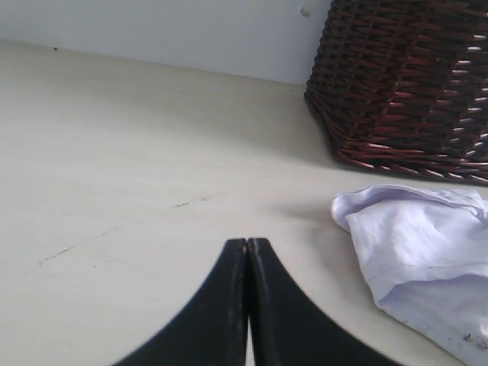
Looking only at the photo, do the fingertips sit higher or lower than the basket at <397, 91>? Lower.
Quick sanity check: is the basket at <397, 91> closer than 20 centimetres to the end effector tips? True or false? False.
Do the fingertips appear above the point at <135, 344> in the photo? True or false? True.
